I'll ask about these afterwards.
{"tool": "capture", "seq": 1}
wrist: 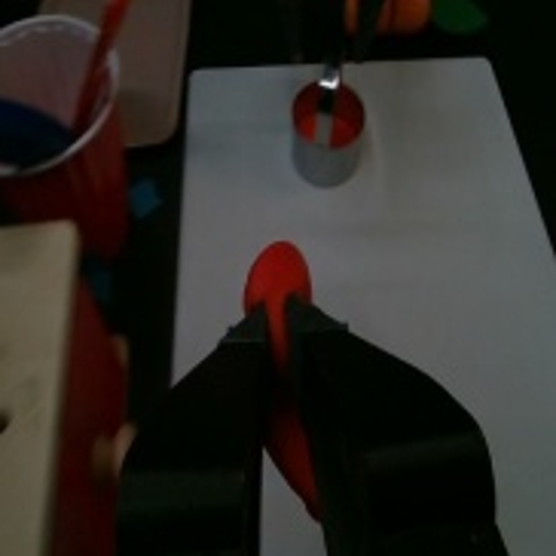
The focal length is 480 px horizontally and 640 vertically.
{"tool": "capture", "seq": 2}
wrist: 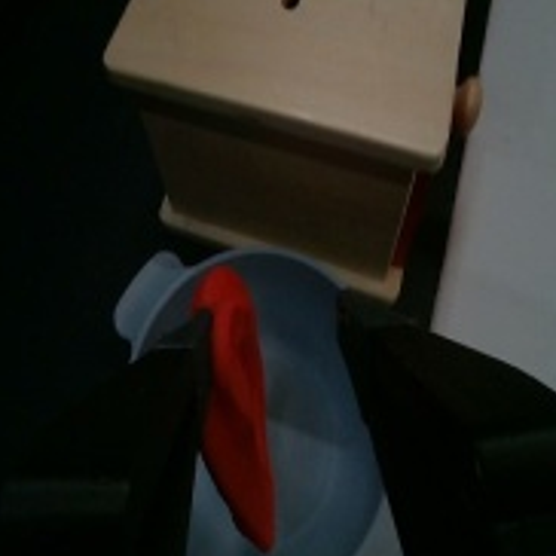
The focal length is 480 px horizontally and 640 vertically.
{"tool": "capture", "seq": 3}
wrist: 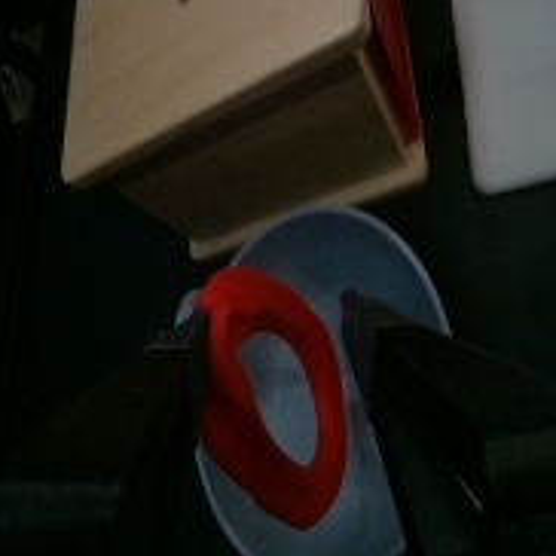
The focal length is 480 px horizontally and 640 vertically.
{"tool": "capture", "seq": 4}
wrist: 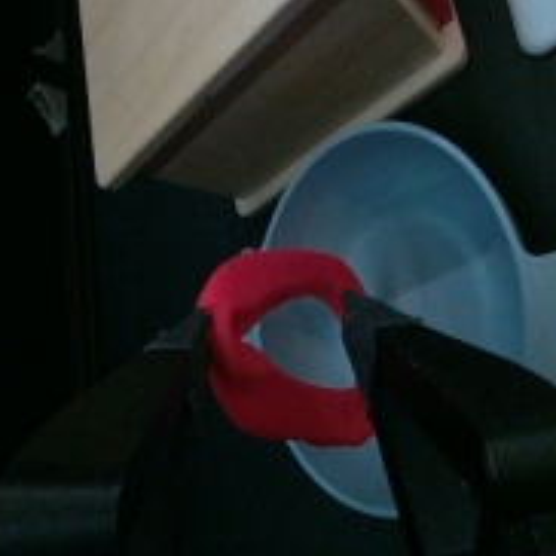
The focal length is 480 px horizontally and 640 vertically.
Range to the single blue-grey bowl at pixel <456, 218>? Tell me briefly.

That's 8.6 in.

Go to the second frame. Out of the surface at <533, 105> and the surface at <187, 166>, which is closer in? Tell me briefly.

The surface at <187, 166> is closer.

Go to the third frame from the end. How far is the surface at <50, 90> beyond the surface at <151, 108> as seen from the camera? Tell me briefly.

4.7 in behind.

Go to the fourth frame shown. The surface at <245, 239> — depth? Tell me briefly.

That's 12.5 in.

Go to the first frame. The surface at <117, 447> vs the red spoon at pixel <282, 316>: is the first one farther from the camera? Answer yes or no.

yes

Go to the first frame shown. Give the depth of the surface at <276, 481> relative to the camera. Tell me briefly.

It's about 11.4 in away.

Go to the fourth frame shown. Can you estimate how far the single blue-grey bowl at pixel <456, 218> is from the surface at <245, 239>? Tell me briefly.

They're about 5.6 in apart.

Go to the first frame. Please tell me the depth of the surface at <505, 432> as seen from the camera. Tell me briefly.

The camera is 11.8 in from the surface at <505, 432>.

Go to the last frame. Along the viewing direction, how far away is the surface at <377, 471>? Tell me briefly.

Looks like 8.7 in.

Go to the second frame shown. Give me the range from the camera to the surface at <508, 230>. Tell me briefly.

Maybe 11.6 in.

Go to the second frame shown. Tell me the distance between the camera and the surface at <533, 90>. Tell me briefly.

Looks like 13.0 in.

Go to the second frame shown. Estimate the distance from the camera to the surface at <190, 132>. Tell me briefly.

9.3 in or so.

